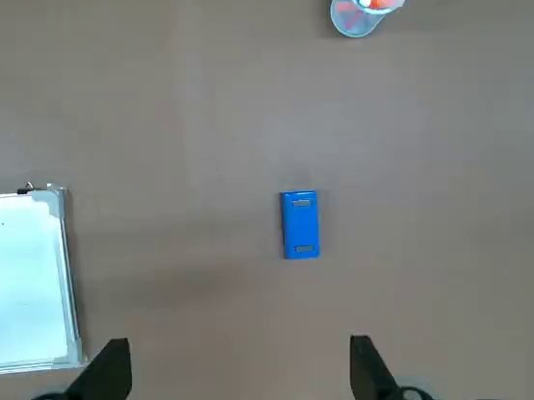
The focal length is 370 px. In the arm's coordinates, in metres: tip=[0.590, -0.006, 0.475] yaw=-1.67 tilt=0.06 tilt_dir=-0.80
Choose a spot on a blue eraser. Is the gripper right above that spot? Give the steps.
Blue eraser: pixel (299, 206)
Going straight down, the gripper lands at: (248, 223)
Error right in the image: about 0.082 m
Error up in the image: about 0.028 m
Image right, in the arm's axes = (cos(yaw), sin(yaw)) = (cos(-1.67), sin(-1.67)) = (-0.099, -0.995)
Image up, in the arm's axes = (-sin(yaw), cos(yaw)) = (0.995, -0.099)
Move = error right * image right + error up * image up = 0.082 * (-0.099, -0.995) + 0.028 * (0.995, -0.099) = (0.020, -0.084) m
Target = tip + move = (0.590, -0.006) + (0.020, -0.084) = (0.610, -0.090) m
Distance to move = sqrt(0.020^2 + (-0.084)^2) = 0.086 m
Lined up (within 0.02 m)? 0.086 >= 0.02, so no
